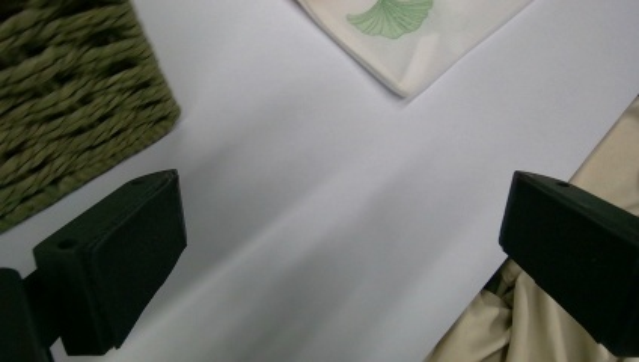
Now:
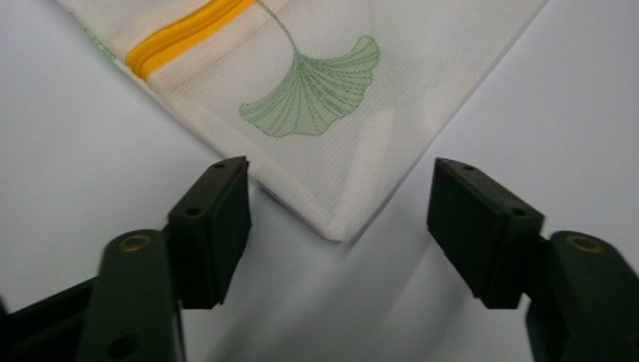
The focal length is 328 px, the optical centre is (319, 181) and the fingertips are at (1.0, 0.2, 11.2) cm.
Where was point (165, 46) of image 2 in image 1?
out of view
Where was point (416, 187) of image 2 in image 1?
[450, 82]
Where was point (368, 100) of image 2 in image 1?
[424, 26]
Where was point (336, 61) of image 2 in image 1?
[406, 2]
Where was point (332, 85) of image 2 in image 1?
[402, 15]
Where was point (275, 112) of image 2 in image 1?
[368, 22]
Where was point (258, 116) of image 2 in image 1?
[358, 22]
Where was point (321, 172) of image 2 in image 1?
[394, 59]
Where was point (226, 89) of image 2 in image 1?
[339, 4]
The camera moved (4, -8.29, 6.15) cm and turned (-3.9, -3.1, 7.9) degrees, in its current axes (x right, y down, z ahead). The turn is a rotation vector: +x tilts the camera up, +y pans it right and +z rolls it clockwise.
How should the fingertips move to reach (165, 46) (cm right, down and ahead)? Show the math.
In image 1: out of view, so can't triangulate
Depth by eye: about 12.1 cm
Right of the camera = (x - centre x) * depth / focal length = (165 - 319) * 12.1 / 328 = -5.7 cm
Down from the camera = (y - centre y) * depth / focal length = (46 - 181) * 12.1 / 328 = -5.0 cm
From the fingertips = (right, down, depth) - fingertips = (-5.7, -5.0, 12.1) - (1.0, 0.2, 11.2) = (-6.7, -5.2, 0.9) cm
Between the fingers? no
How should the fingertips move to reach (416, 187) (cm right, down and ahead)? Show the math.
In image 1: (450, 82)
Lens distortion: small
Corrected for the turn = (450, 82) rotated by (3.9, 3.1, -7.9) degrees = (457, 35)
Shift in y = 35 - 187 = -152 px
Pixels from centre = 35 - 181 = -146 px
Depth = (focal length * move down - pixels from centre * move ahead) / shift = (328 * (-8.29) - (-146) * 6.15) / (-152) = (-2719.12 - (-897.9)) / (-152) = -1821.22 / (-152) = 12.0 cm
Right of the camera = (x - centre x) * depth / focal length = (416 - 319) * 12.0 / 328 = 3.5 cm
Down from the camera = (y - centre y) * depth / focal length = (187 - 181) * 12.0 / 328 = 0.2 cm
From the fingertips = (right, down, depth) - fingertips = (3.5, 0.2, 12.0) - (1.0, 0.2, 11.2) = (2.5, 0.0, 0.8) cm
Between the fingers? maybe
